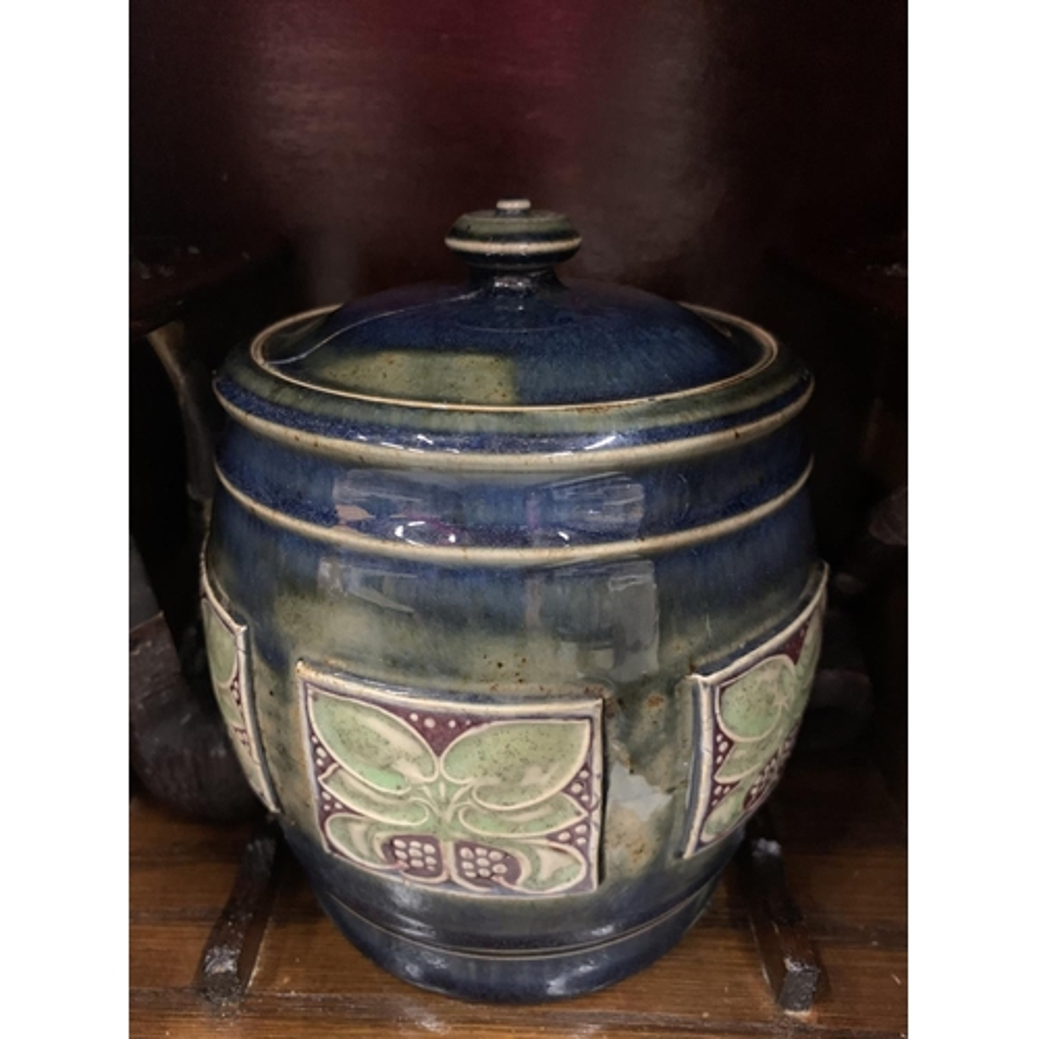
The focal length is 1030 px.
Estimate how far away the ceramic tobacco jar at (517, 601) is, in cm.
20.7
